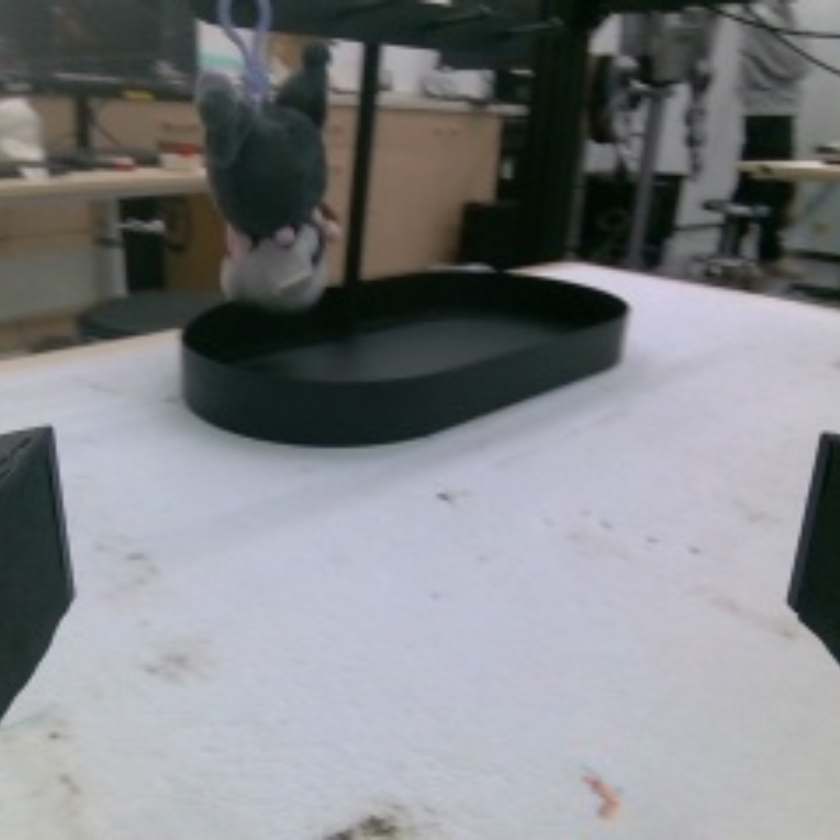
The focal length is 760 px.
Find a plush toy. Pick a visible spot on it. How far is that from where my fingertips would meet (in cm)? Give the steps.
Where the fingertips would meet: at (418, 470), depth: about 11.4 cm
Plush toy: at (264, 134), depth: about 36.5 cm
Ahead = object depth - fingertip depth = 36.5 - 11.4 = 25.1 cm
Right of the fingertips: about -5.3 cm
Down from the fingertips: about -14.5 cm
Total distance = sqrt(ahead^2 + right^2 + down^2) = sqrt(25.1^2 + (-5.3)^2 + (-14.5)^2) = 29.5 cm
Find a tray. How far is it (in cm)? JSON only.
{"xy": [421, 348], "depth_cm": 47.0}
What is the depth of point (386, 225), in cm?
299.9
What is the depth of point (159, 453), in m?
0.316
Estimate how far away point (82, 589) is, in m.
0.226
